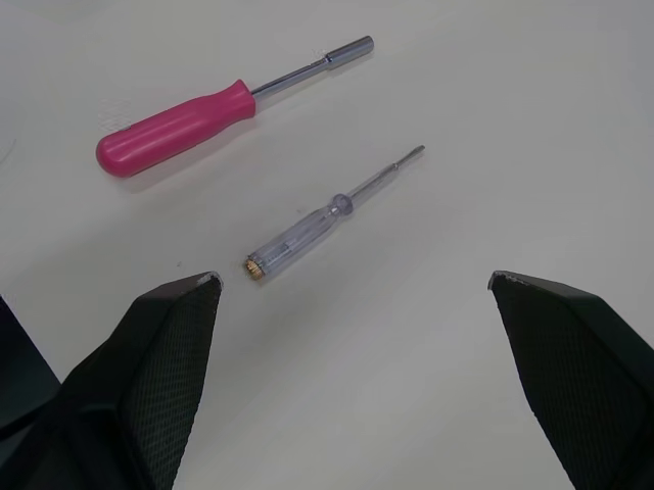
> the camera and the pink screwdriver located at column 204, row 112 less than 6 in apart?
no
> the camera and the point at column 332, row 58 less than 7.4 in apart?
no
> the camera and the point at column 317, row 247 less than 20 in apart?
yes
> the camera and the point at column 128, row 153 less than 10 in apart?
yes
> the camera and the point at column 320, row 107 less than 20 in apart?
yes
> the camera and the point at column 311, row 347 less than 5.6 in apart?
no
